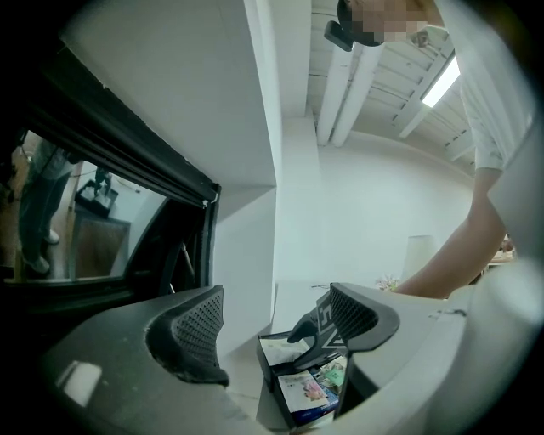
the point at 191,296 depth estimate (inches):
3
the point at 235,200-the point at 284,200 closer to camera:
point at 235,200
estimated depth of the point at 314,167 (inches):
47
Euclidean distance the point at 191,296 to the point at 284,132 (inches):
62
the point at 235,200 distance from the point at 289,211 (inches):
25
